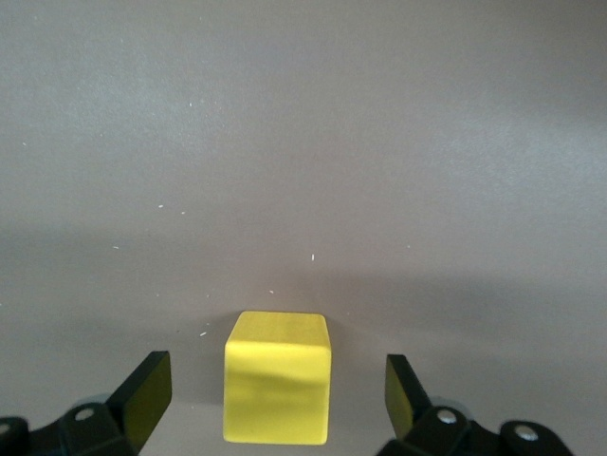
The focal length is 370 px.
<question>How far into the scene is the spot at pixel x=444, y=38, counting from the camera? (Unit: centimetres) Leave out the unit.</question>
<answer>20.2</answer>
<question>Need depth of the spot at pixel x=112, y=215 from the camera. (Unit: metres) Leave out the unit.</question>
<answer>0.208</answer>
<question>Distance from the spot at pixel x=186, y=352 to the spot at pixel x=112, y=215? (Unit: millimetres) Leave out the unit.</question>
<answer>91</answer>
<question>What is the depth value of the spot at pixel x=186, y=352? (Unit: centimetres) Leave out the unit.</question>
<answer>21.7</answer>
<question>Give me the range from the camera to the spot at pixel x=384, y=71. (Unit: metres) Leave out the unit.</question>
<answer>0.203</answer>
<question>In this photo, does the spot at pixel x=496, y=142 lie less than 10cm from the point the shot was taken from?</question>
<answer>nope</answer>
